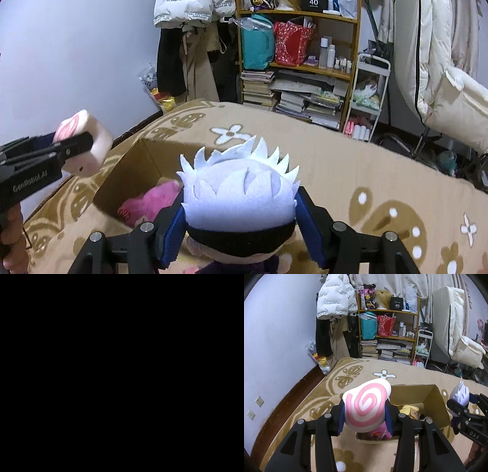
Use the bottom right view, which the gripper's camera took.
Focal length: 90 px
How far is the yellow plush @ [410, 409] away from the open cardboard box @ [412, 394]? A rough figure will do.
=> 2 inches
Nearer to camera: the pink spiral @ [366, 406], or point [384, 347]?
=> the pink spiral @ [366, 406]
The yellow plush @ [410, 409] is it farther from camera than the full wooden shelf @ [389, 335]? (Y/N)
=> N
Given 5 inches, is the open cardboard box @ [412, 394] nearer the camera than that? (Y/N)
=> N
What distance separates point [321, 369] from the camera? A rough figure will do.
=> 46 inches
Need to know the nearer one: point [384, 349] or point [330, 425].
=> point [330, 425]
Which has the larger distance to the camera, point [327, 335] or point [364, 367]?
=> point [327, 335]
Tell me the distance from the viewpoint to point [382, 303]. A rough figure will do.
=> 33 inches
